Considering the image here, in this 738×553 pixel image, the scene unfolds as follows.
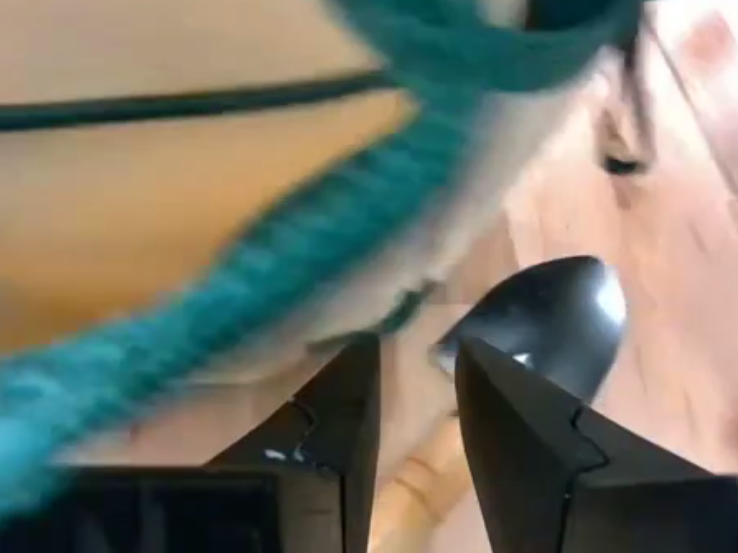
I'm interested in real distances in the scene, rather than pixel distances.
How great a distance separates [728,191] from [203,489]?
0.773 ft

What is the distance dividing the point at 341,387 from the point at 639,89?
219 mm

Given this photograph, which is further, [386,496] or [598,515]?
[386,496]

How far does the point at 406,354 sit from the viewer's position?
0.167 metres

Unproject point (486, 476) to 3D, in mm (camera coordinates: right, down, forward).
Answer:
(19, 32, 85)

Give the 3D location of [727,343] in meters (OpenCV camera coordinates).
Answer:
(0.120, 0.022, 0.176)

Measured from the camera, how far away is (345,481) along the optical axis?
0.061 m

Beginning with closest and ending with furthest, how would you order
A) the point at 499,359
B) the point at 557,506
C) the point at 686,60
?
the point at 557,506 < the point at 499,359 < the point at 686,60

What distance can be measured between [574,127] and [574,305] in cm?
9.7

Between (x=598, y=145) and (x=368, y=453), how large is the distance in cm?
18.1

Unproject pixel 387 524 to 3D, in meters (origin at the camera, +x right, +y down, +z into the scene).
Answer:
(0.005, 0.066, 0.142)

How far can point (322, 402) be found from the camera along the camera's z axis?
7.5 cm

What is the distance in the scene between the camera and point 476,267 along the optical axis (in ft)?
0.601

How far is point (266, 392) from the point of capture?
15.8cm

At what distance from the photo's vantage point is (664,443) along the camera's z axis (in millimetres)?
159

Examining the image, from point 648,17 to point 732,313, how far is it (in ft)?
0.519

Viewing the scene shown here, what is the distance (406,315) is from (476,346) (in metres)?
0.075

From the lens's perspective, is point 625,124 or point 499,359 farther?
point 625,124

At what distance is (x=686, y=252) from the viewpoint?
0.193 m

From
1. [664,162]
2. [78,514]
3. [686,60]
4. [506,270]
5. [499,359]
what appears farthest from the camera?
[686,60]

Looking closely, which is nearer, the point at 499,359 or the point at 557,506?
the point at 557,506

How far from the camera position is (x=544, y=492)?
0.210ft

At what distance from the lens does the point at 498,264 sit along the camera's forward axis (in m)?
0.185
